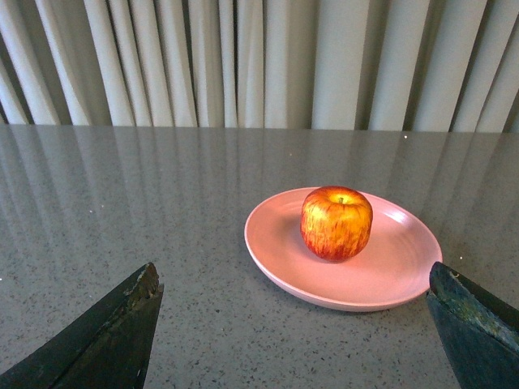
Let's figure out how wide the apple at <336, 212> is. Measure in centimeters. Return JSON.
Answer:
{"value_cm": 6.6}
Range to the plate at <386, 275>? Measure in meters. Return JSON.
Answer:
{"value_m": 0.312}
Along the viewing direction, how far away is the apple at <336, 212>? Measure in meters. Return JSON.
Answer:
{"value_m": 0.295}
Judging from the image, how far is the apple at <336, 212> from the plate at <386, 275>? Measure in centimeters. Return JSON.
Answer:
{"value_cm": 8.4}
